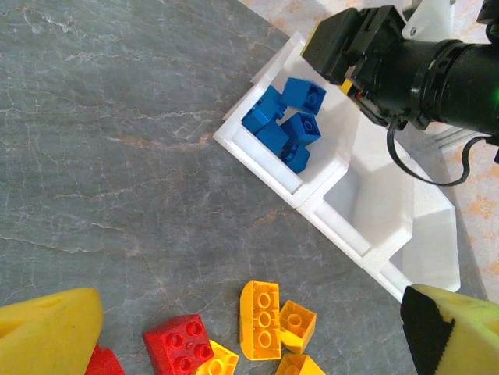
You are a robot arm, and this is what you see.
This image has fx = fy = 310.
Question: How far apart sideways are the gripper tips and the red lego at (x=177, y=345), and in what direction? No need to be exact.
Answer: About 5cm to the left, I think.

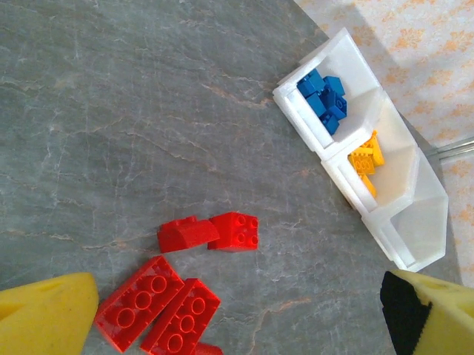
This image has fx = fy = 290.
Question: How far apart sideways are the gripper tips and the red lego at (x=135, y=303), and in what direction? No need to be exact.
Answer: About 7cm to the left, I think.

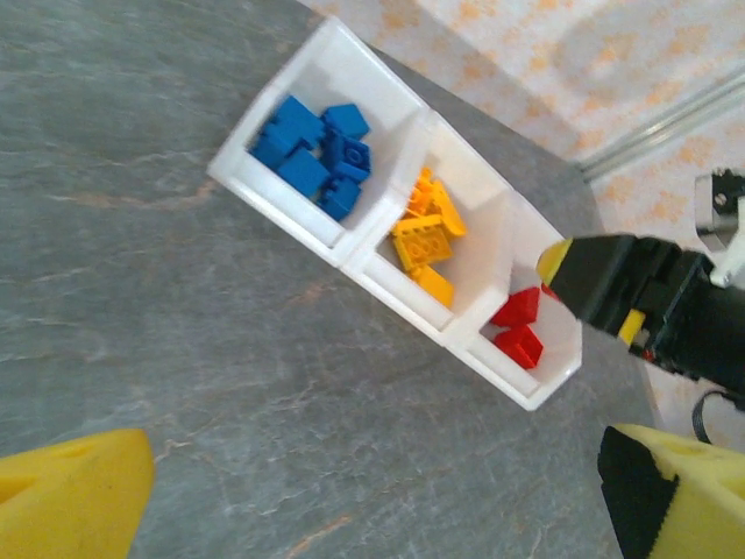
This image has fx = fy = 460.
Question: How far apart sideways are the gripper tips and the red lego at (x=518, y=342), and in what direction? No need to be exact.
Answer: About 14cm to the right, I think.

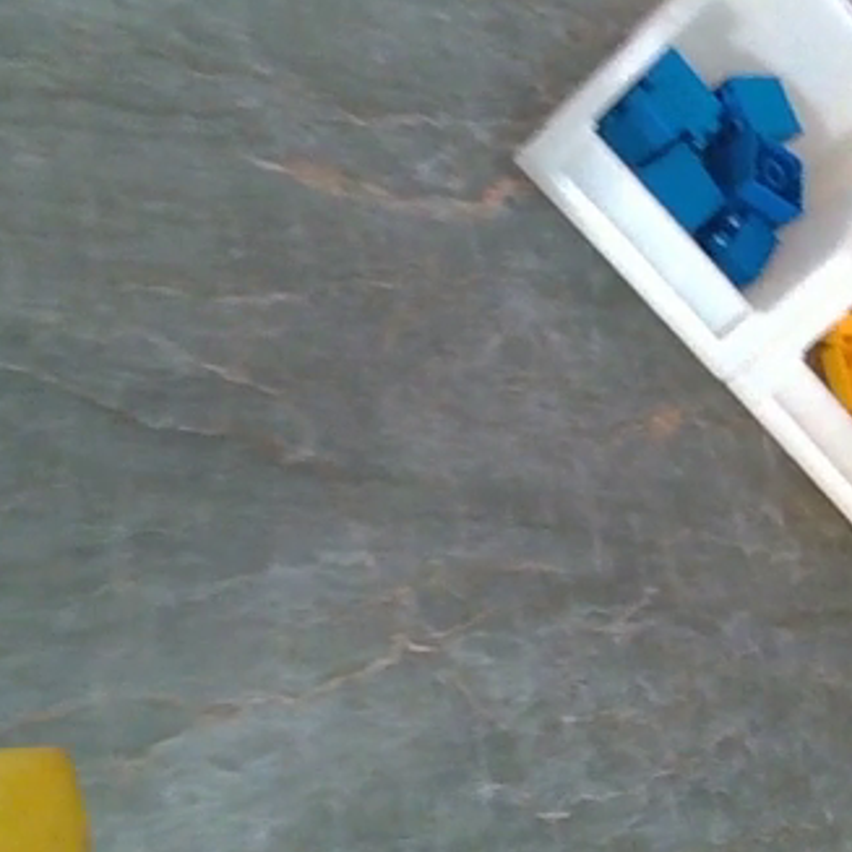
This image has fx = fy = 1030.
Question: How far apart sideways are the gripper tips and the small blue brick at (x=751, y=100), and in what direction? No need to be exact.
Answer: About 8cm to the right, I think.

